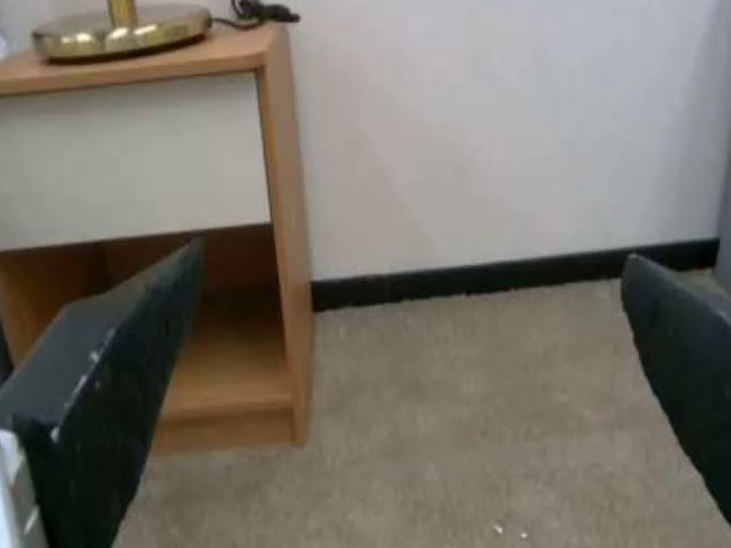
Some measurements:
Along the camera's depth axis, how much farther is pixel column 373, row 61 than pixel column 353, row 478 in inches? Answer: Around 8.3 inches.
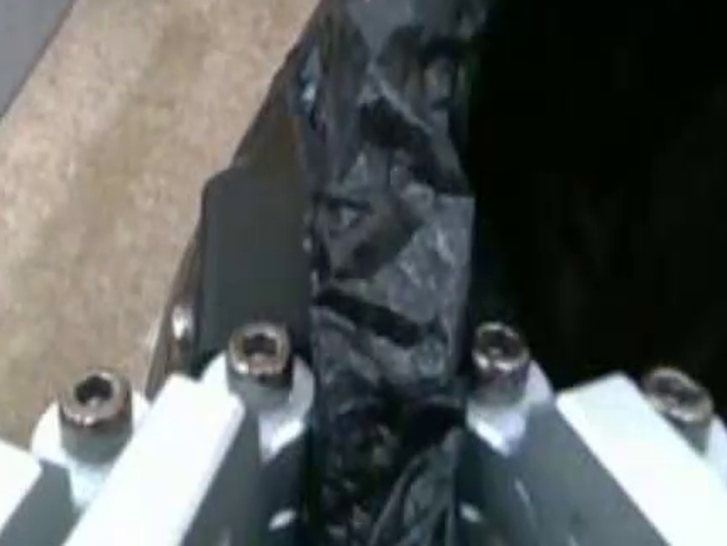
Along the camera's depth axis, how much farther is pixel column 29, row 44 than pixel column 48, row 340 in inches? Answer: Around 3.4 inches.
